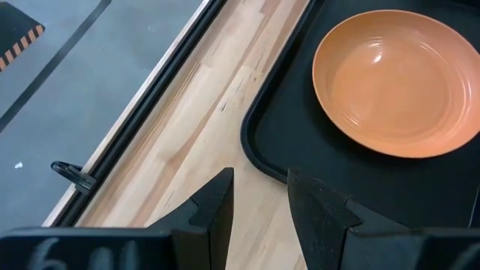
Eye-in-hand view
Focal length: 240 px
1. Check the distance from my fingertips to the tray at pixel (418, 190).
334 millimetres.
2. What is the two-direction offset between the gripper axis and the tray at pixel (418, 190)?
Right 238 millimetres and down 130 millimetres.
